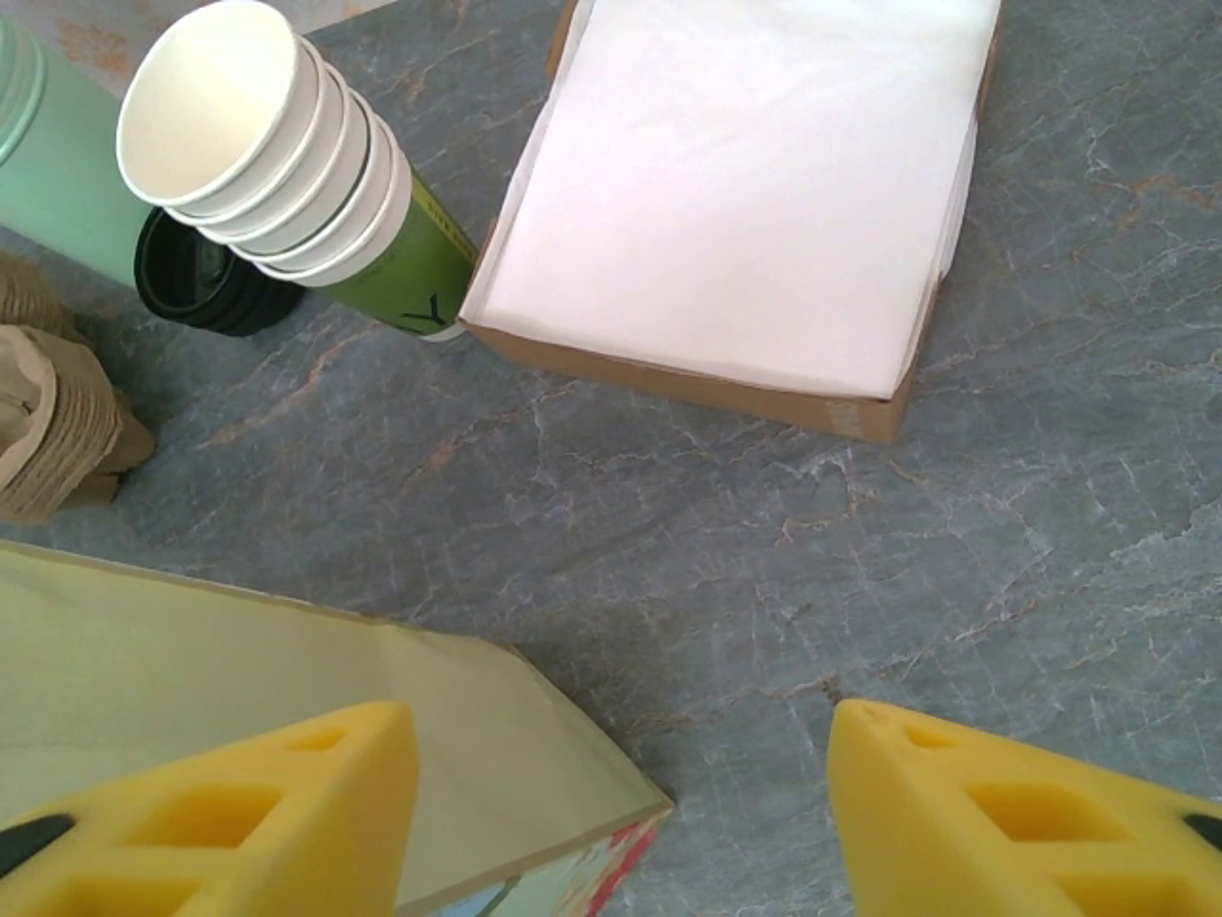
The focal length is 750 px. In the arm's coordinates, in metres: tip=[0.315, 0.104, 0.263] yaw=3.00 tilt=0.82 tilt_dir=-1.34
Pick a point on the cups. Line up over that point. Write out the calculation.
Cups: at (268, 144)
Spot straight below the gripper: (832, 693)
Gap right in the image ≈ -0.166 m
Gap up in the image ≈ 0.194 m
Image right, in the arm's axes = (cos(yaw), sin(yaw)) = (cos(3.00), sin(3.00)) = (-0.990, 0.141)
Image up, in the arm's axes = (-sin(yaw), cos(yaw)) = (-0.141, -0.990)
Move = gap right * image right + gap up * image up = -0.166 * (-0.990, 0.141) + 0.194 * (-0.141, -0.990) = (0.137, -0.215) m
Target = tip + move = (0.315, 0.104) + (0.137, -0.215) = (0.452, -0.111) m
Distance to move = sqrt(0.137^2 + (-0.215)^2) = 0.255 m
Lined up before moving (within 0.02 m)? 0.255 >= 0.02, so no
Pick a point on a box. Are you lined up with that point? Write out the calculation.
Box: at (745, 191)
Spot straight below the gripper: (832, 693)
Gap right in the image ≈ -0.015 m
Gap up in the image ≈ 0.218 m
Image right, in the arm's axes = (cos(yaw), sin(yaw)) = (cos(3.00), sin(3.00)) = (-0.990, 0.141)
Image up, in the arm's axes = (-sin(yaw), cos(yaw)) = (-0.141, -0.990)
Move = gap right * image right + gap up * image up = -0.015 * (-0.990, 0.141) + 0.218 * (-0.141, -0.990) = (-0.016, -0.218) m
Target = tip + move = (0.315, 0.104) + (-0.016, -0.218) = (0.299, -0.114) m
Distance to move = sqrt((-0.016)^2 + (-0.218)^2) = 0.219 m
Lined up (within 0.02 m)? 0.219 >= 0.02, so no
